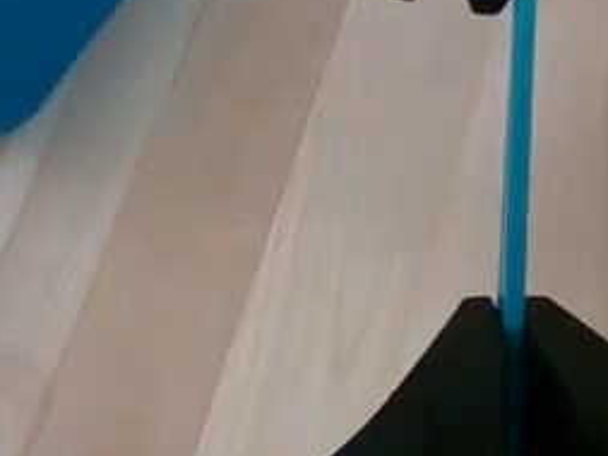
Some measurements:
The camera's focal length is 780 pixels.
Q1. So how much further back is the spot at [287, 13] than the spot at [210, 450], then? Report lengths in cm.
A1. 3.5 centimeters

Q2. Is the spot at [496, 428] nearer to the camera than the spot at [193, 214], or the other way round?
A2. the spot at [496, 428]

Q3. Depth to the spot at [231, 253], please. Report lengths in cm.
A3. 23.2 centimeters

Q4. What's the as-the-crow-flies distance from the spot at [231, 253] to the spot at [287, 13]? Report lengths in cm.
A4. 8.0 centimeters

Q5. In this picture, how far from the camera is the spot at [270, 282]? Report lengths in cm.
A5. 22.7 centimeters

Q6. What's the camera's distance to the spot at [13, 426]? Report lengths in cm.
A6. 23.6 centimeters

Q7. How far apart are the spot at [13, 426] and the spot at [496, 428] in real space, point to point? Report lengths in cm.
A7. 19.8 centimeters

